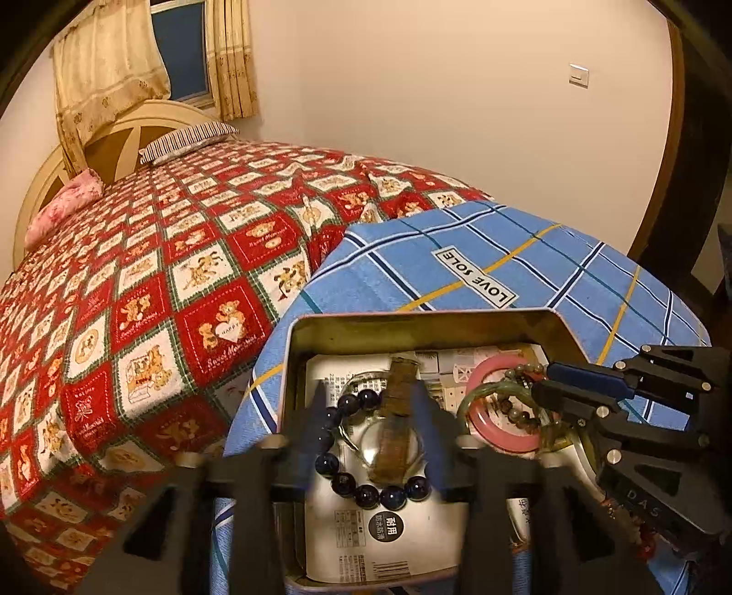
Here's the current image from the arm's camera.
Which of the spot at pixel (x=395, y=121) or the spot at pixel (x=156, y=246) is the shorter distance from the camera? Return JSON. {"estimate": "spot at pixel (x=156, y=246)"}
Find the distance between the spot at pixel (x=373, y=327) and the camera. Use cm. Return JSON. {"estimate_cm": 18.1}
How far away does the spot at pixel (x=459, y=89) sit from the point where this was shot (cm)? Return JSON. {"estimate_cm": 99.9}
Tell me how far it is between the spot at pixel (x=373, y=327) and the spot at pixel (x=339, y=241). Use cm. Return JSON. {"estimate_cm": 18.7}
